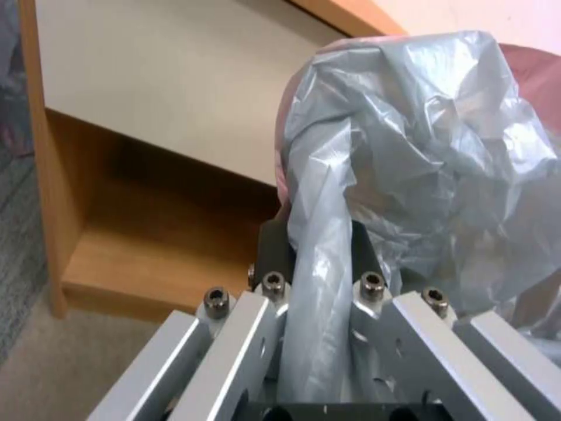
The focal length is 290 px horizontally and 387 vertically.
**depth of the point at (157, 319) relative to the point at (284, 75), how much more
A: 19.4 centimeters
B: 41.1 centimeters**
A

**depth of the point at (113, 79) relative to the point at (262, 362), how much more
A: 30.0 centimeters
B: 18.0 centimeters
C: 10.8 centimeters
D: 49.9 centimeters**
B

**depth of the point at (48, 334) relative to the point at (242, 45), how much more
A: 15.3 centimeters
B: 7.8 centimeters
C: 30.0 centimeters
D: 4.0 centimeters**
A

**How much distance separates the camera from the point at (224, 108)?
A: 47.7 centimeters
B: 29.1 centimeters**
B

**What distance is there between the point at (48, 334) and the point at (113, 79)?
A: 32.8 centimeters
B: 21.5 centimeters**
A

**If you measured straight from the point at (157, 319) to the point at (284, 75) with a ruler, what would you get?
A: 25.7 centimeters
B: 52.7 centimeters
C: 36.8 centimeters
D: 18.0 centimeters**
C

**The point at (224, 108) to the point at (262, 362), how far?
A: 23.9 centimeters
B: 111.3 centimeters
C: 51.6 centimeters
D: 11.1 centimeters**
A

